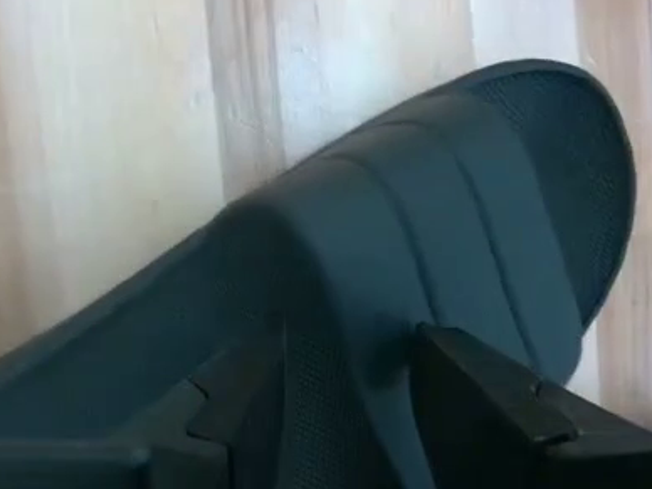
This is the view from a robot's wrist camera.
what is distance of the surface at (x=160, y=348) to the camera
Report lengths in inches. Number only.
5.2
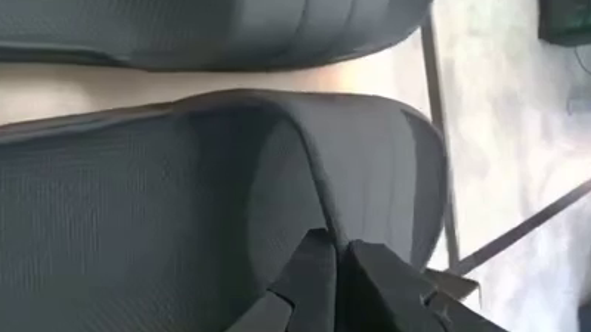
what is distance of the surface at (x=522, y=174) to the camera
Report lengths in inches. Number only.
90.1
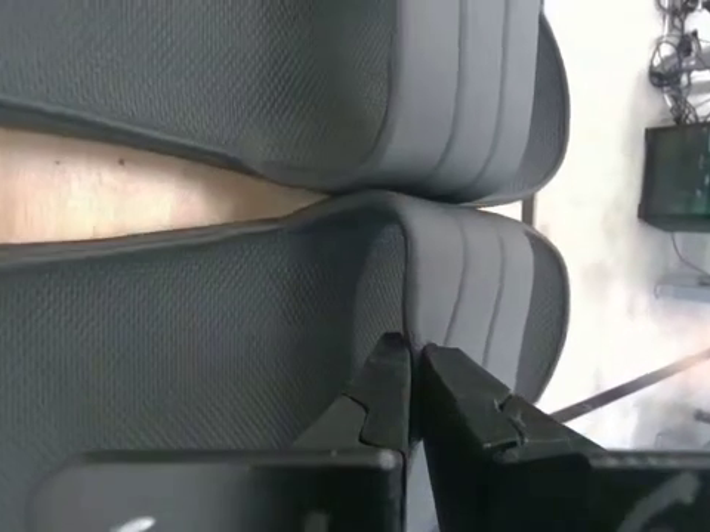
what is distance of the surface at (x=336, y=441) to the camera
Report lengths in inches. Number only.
2.4
